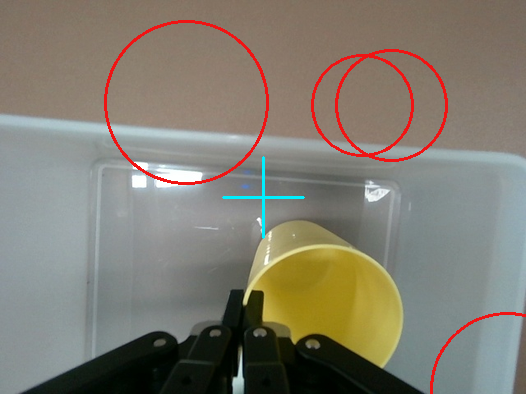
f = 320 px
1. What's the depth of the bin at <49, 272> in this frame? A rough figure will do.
22 cm or so.
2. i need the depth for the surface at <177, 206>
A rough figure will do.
Its depth is about 23 cm.
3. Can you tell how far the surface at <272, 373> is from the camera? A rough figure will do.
Around 9 cm.
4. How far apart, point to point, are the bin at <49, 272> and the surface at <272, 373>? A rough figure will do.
~20 cm
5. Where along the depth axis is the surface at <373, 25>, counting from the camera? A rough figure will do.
Roughly 22 cm from the viewpoint.
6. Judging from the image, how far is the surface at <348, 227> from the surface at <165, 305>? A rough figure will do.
Best guess: 15 cm.
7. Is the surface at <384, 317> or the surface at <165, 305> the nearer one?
The surface at <384, 317>, I think.
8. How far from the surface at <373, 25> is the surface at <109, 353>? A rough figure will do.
That's roughly 25 cm.
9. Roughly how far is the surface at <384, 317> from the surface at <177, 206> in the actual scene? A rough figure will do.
I'd say 15 cm.
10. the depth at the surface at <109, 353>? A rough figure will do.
It's roughly 10 cm from the lens.
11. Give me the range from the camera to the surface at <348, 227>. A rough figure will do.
It's roughly 23 cm from the lens.
